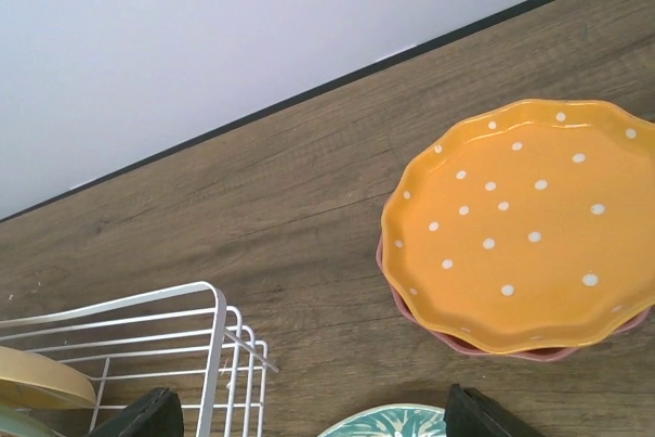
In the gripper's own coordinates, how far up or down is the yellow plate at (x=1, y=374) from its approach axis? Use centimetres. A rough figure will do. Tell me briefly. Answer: Move 14 cm down.
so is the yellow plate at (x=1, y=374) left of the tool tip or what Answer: Yes.
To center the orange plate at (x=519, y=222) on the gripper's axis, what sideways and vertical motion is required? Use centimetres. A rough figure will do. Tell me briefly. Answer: Shift 15 cm right and 3 cm down.
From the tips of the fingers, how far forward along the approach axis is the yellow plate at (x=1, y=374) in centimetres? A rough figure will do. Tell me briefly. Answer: Close to 17 cm.
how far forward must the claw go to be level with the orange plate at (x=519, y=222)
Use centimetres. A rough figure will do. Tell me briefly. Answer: 21 cm more.
